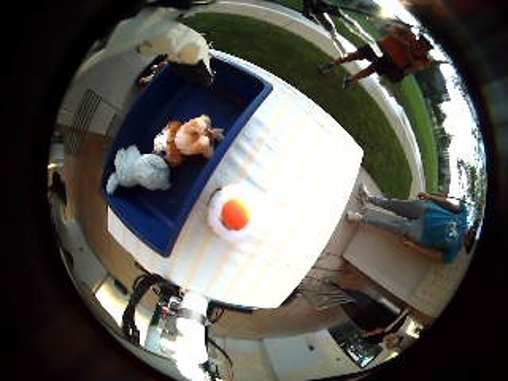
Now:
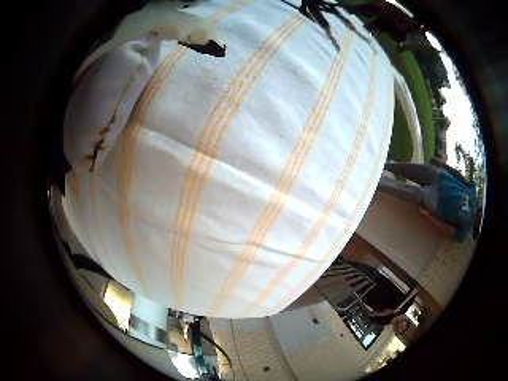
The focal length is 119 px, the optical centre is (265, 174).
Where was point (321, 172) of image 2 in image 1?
[296, 237]
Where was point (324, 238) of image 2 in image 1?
[300, 259]
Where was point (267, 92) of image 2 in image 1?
[282, 218]
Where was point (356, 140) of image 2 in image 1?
[313, 224]
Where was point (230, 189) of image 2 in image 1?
[270, 242]
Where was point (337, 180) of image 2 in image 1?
[303, 239]
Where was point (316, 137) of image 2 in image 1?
[295, 227]
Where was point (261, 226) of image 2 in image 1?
[276, 252]
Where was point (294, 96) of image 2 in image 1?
[289, 217]
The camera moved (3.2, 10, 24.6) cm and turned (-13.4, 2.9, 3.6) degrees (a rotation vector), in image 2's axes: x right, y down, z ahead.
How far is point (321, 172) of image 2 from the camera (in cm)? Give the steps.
Match in image 1: (296, 237)
Lens distortion: too large to triangulate
Depth ≈ 10.3 cm
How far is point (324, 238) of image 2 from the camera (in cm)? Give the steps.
Match in image 1: (300, 259)
Lens distortion: too large to triangulate
Depth ≈ 13.0 cm
